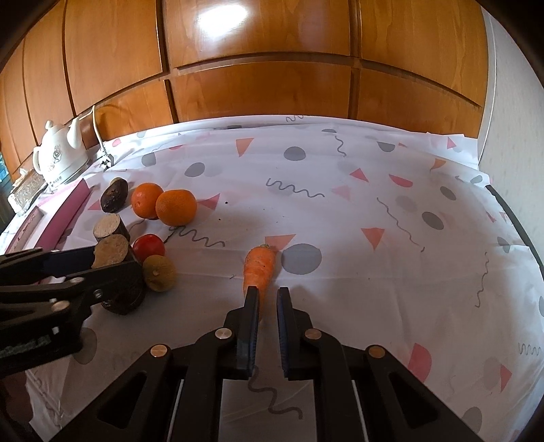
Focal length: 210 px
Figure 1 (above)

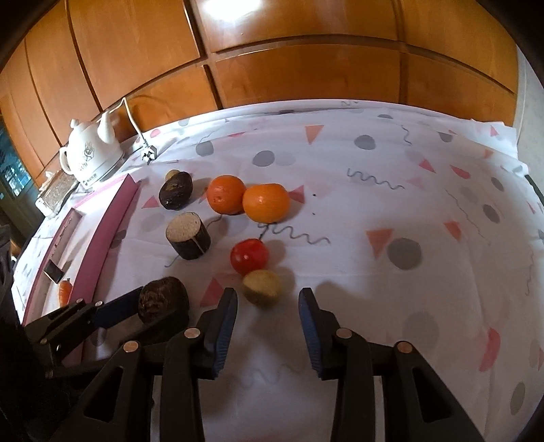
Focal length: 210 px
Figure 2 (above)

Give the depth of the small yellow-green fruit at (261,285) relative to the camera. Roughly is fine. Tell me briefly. I'd estimate 130 mm.
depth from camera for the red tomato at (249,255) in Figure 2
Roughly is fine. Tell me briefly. It's 144 mm away.
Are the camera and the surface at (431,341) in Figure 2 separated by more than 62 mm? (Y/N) Y
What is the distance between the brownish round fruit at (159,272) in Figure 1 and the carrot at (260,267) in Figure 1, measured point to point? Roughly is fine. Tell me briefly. Around 70 mm.
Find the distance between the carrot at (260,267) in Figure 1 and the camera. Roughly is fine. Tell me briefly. 140 mm or so.
